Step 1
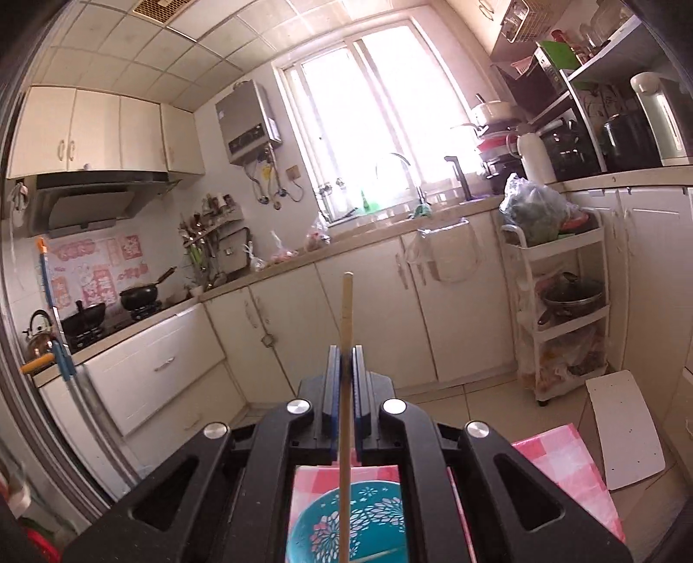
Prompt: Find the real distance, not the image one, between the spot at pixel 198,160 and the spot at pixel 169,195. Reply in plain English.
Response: Roughly 0.37 m.

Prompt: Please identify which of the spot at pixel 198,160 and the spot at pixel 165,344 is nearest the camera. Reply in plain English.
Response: Going with the spot at pixel 165,344.

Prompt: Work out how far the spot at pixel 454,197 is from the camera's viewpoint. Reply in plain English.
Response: Maybe 1.41 m.

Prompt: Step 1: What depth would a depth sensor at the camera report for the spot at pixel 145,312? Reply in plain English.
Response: 1.19 m or so.

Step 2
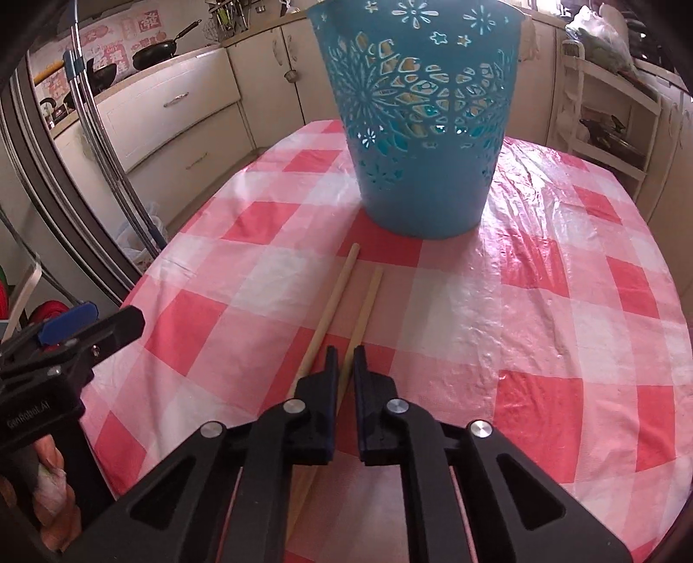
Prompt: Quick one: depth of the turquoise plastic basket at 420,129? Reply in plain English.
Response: Somewhere near 0.11 m.

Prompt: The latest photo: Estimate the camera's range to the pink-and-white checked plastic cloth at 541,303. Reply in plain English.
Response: The pink-and-white checked plastic cloth at 541,303 sits about 0.13 m away.

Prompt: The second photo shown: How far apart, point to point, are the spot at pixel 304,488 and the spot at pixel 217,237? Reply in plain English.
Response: The distance is about 0.21 m.

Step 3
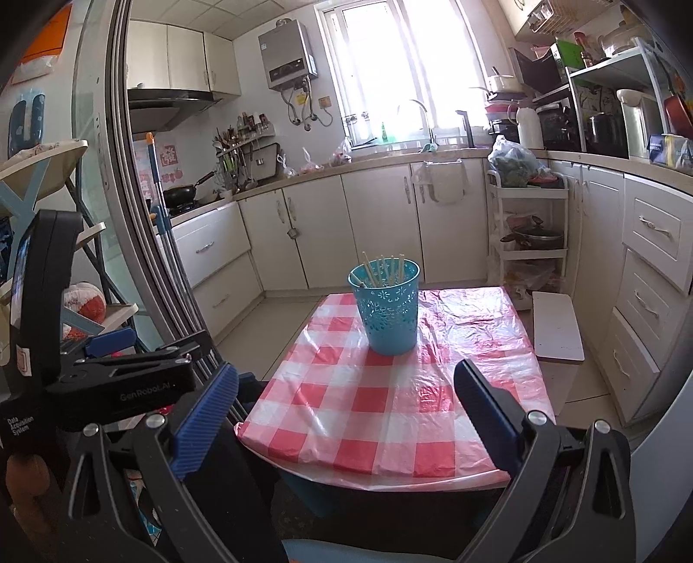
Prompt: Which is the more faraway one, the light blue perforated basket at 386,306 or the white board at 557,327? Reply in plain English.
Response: The white board lies farther out.

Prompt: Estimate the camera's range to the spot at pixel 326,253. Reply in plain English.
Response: It's about 1.58 m away.

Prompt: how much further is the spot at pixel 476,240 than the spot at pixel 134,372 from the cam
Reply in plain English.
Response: Roughly 1.18 m.

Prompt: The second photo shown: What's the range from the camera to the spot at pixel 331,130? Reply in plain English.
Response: That's 0.33 m.

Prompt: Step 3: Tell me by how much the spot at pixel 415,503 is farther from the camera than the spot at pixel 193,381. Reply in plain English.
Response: The spot at pixel 415,503 is farther by 0.44 m.

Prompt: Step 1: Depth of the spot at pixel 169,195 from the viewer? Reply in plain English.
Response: 1.70 m from the camera.

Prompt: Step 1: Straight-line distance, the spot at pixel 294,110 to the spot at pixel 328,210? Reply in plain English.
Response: That's roughly 0.78 m.

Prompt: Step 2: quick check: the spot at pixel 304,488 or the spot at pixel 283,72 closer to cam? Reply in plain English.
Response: That's the spot at pixel 304,488.

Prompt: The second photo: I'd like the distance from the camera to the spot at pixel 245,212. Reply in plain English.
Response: Depth: 0.23 m.

